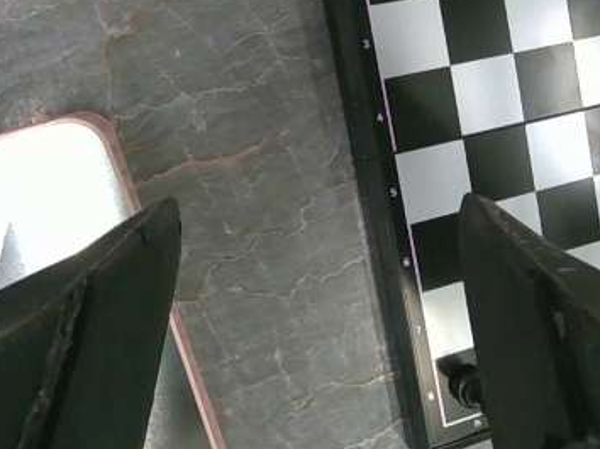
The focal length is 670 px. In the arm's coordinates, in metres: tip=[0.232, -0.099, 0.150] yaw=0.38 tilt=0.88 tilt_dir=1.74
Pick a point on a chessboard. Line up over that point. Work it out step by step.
Chessboard: at (590, 94)
Going straight down, the gripper lands at: (240, 171)
Gap right in the image: about 0.162 m
Gap up in the image: about 0.033 m
Image right, in the arm's axes = (cos(yaw), sin(yaw)) = (cos(0.38), sin(0.38)) = (0.929, 0.371)
Image up, in the arm's axes = (-sin(yaw), cos(yaw)) = (-0.371, 0.929)
Move = gap right * image right + gap up * image up = 0.162 * (0.929, 0.371) + 0.033 * (-0.371, 0.929) = (0.138, 0.091) m
Target = tip + move = (0.232, -0.099) + (0.138, 0.091) = (0.370, -0.008) m
Length of the move = sqrt(0.138^2 + 0.091^2) = 0.165 m
Lined up before moving (within 0.02 m)? 0.165 >= 0.02, so no
